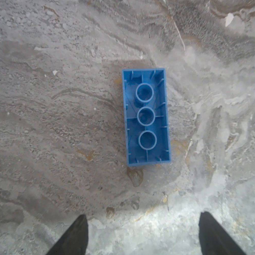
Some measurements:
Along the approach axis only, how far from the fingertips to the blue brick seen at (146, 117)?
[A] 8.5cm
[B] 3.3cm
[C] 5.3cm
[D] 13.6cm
C
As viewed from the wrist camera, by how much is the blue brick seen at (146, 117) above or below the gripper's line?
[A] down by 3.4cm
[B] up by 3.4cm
B
